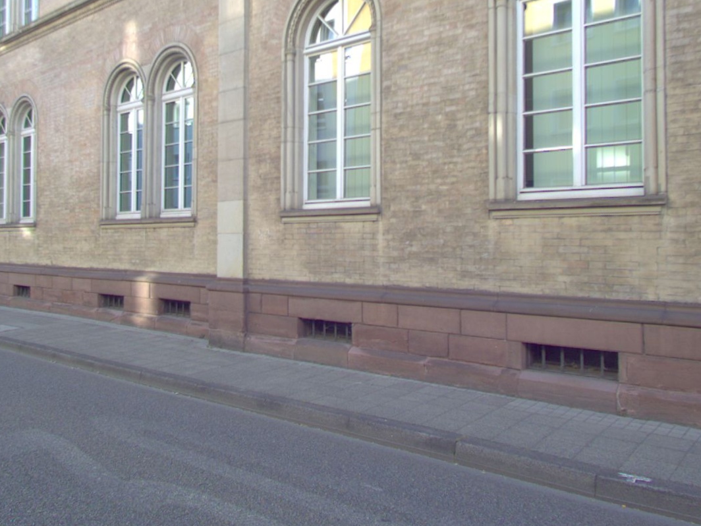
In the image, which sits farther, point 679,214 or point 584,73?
point 584,73

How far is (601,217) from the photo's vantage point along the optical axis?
6.02 metres

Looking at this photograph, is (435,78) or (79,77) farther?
(79,77)

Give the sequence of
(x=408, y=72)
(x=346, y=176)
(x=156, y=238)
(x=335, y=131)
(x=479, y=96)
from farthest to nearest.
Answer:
(x=156, y=238) → (x=335, y=131) → (x=346, y=176) → (x=408, y=72) → (x=479, y=96)

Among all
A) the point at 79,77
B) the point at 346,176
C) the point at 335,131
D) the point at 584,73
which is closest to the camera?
the point at 584,73

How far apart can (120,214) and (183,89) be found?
105 inches

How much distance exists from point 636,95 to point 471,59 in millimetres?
1552

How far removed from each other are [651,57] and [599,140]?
81 cm

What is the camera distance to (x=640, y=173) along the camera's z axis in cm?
645

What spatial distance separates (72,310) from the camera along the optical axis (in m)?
12.0

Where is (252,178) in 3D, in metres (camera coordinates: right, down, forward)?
(-1.32, -1.10, 8.68)

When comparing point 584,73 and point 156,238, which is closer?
point 584,73

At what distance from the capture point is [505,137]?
654cm

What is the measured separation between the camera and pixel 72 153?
1222 cm

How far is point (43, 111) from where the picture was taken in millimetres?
12915

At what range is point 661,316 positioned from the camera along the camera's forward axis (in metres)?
5.70

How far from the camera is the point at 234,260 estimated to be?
8.79m

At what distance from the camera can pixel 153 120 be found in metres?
10.7

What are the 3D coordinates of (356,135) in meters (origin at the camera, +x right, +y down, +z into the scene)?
(0.07, -1.50, 7.91)

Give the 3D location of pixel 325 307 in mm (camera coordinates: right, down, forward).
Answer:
(-313, 506, 7859)

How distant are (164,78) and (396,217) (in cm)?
556

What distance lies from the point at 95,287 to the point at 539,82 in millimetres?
8322

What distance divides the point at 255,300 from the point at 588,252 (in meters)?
4.18
